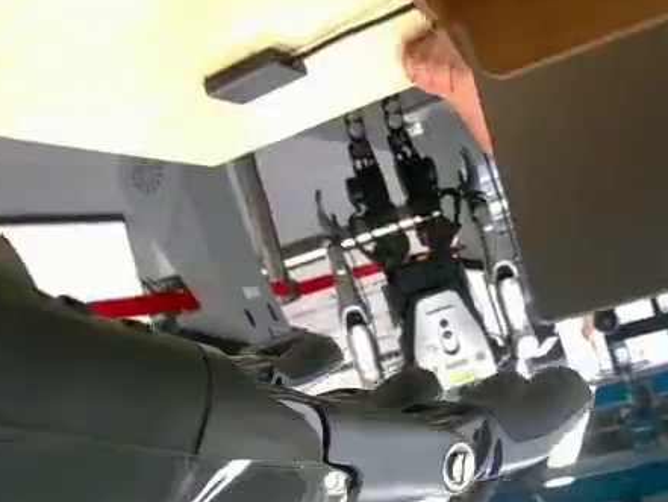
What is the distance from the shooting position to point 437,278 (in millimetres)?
2353

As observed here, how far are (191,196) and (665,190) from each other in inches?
55.23

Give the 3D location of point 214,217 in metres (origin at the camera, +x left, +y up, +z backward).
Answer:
(0.289, 0.084, -1.662)

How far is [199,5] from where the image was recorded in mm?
414

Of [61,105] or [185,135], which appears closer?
[61,105]

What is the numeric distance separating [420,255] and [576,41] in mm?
2163

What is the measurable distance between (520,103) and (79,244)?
383.3cm

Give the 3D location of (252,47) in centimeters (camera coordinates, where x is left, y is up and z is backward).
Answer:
(6.1, 15.6, -50.5)

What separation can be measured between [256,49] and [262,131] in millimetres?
211

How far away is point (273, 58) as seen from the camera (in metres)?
0.515

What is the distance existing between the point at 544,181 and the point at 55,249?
12.310 feet

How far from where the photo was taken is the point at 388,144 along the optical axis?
2575mm

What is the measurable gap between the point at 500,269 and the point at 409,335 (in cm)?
41.5

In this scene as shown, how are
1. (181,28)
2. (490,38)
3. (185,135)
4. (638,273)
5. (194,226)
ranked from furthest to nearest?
(194,226)
(185,135)
(181,28)
(638,273)
(490,38)

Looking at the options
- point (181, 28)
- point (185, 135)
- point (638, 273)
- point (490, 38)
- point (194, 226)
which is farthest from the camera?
point (194, 226)

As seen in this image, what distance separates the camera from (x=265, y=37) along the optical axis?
0.491 meters

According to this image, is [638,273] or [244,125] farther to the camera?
[244,125]

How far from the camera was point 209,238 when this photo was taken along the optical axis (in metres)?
1.621

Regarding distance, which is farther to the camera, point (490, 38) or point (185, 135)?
point (185, 135)

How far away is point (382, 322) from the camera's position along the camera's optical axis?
7.900ft

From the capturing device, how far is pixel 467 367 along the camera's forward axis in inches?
87.80

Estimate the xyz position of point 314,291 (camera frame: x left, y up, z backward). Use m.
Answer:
(0.062, -0.142, -2.349)

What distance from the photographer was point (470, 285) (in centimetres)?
238.5
